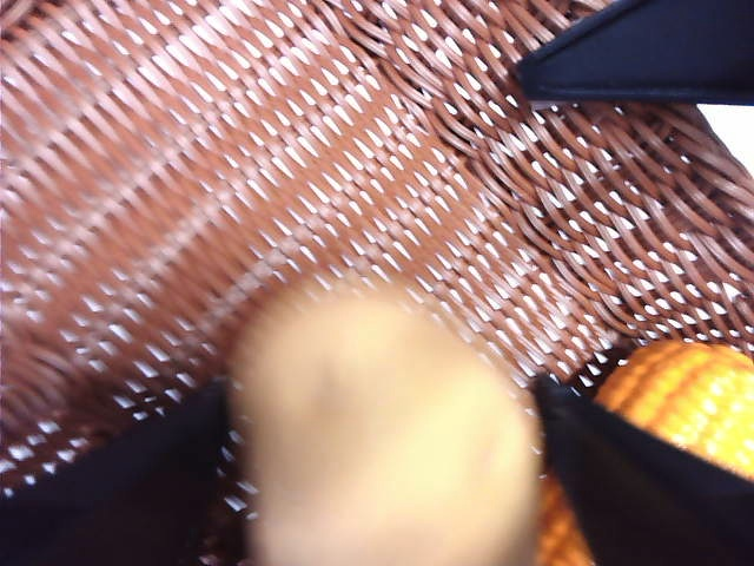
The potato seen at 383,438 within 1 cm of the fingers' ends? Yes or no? no
